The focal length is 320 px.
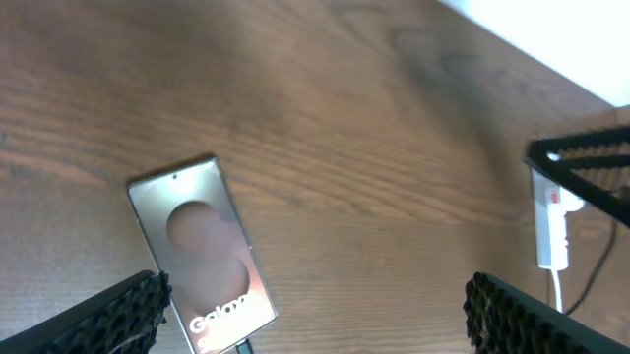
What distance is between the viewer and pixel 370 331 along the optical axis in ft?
1.202

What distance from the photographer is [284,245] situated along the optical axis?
32.6cm

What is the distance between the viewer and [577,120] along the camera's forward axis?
72.0 centimetres

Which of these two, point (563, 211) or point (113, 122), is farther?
point (563, 211)

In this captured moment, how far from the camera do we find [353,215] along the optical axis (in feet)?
1.225

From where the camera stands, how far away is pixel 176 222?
269mm

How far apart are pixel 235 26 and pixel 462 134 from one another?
363 millimetres

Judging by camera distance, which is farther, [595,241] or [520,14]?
[595,241]

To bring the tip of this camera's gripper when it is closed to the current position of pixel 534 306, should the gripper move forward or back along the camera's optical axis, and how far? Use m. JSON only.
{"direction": "back", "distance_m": 0.022}

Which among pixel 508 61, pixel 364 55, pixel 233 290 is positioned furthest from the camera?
pixel 508 61

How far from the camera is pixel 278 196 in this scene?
1.076 feet

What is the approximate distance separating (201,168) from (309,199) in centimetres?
11.8

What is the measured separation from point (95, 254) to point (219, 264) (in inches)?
3.69

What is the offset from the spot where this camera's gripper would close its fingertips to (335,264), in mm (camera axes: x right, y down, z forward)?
(20, 62, 258)

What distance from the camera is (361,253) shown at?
37.3 centimetres

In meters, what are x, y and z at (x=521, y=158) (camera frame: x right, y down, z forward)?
(0.370, -0.034, 0.577)

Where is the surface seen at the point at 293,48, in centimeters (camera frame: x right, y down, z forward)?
(-2.7, -14.5, 35.8)

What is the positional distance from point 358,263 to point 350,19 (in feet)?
0.996

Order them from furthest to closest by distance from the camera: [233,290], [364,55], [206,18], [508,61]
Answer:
[508,61], [364,55], [206,18], [233,290]

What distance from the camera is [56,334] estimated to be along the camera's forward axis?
59 mm

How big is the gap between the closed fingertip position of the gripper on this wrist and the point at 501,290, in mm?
51

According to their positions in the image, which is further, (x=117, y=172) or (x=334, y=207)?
(x=334, y=207)

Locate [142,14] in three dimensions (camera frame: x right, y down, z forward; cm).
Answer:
(-15.6, -14.5, 28.1)

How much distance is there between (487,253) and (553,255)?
0.155 m

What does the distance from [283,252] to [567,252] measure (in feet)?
2.014

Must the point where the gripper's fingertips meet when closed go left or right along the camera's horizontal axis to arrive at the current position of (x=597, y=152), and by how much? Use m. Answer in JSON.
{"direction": "right", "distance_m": 0.183}

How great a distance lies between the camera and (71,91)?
249 mm
